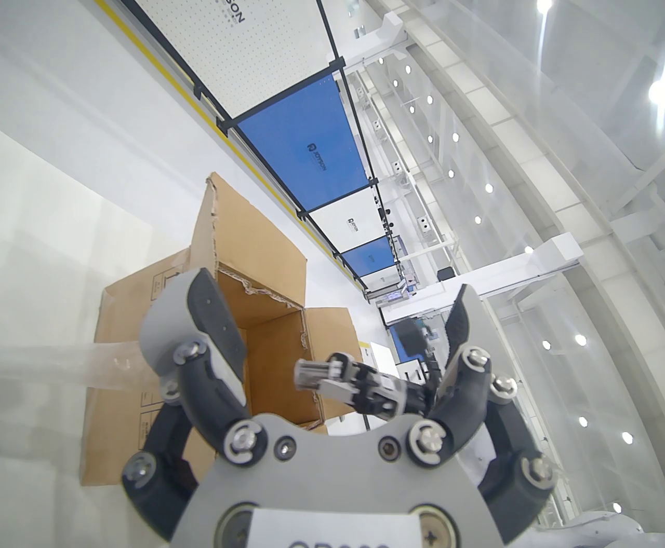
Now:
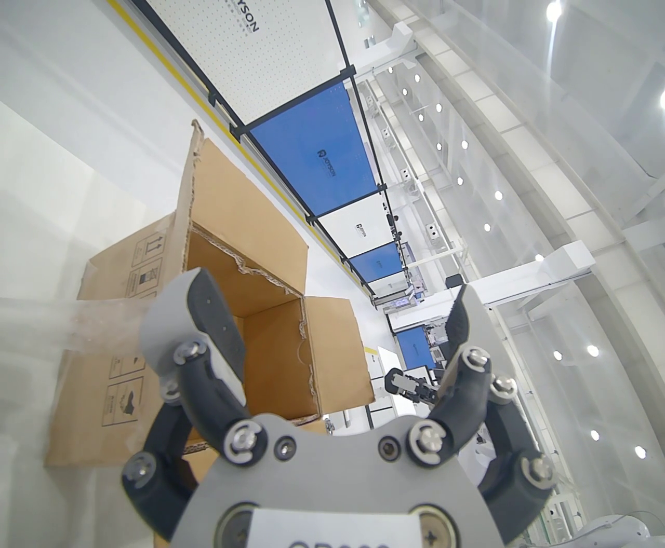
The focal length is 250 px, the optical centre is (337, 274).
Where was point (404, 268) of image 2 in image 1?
[396, 261]
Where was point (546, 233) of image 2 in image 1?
[535, 226]
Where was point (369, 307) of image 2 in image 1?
[362, 301]
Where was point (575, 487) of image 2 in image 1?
[565, 473]
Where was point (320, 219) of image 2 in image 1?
[311, 214]
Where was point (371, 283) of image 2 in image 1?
[363, 277]
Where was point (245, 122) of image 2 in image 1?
[232, 116]
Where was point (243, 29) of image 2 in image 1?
[229, 19]
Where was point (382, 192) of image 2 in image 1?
[374, 186]
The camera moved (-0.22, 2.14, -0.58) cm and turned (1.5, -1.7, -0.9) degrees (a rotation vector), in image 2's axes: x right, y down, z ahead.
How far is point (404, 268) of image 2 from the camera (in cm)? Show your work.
In image 1: (396, 261)
Lens distortion: small
Without the rotation = (396, 261) rotated by (-1.5, 1.7, 0.9) degrees = (404, 268)
Disparity in x = 404 - 404 = 0 px, too small to triangulate
Depth by eye ≈ 490.0 cm
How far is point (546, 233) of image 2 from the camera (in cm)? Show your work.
In image 1: (535, 226)
Lens distortion: too large to triangulate
Depth by eye ≈ 499.9 cm
